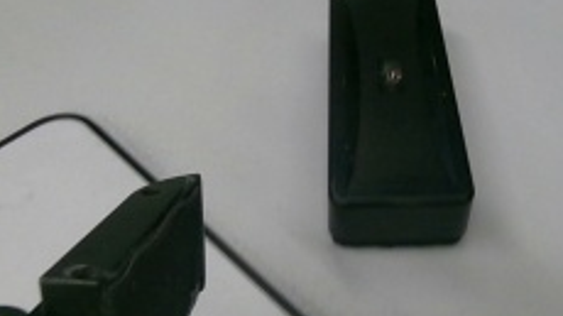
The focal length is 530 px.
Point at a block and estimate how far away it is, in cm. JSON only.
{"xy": [397, 118], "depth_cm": 20.1}
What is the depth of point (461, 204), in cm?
17.9
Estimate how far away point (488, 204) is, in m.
0.206
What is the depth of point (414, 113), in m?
0.201
